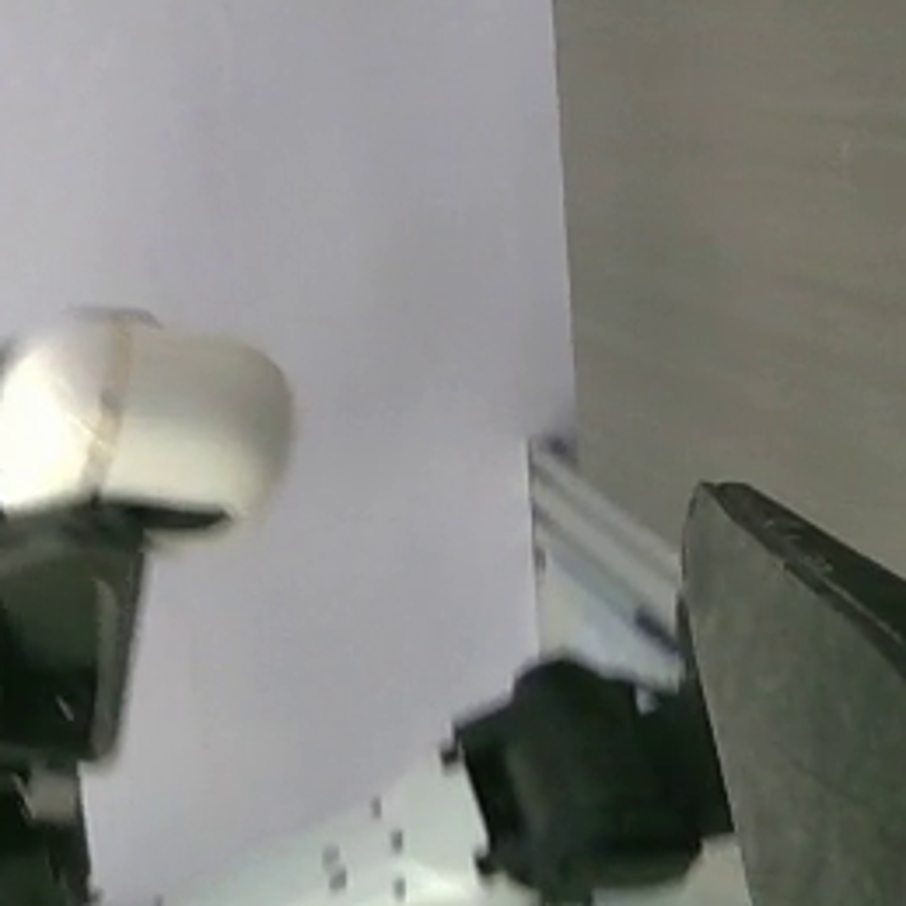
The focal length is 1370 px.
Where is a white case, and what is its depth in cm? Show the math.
Pixel: (138, 421)
Endpoints: (129, 513), (149, 315)
Apparent size = √((149 − 129)² + (513 − 315)²) = 199 px
Real size ≈ 2.9 cm
Distance = focal length × real size / apparent size = 1370 × 2.9 / 199 = 20.0 cm
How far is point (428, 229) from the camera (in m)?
0.830
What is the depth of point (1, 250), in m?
0.765
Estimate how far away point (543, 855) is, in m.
0.527
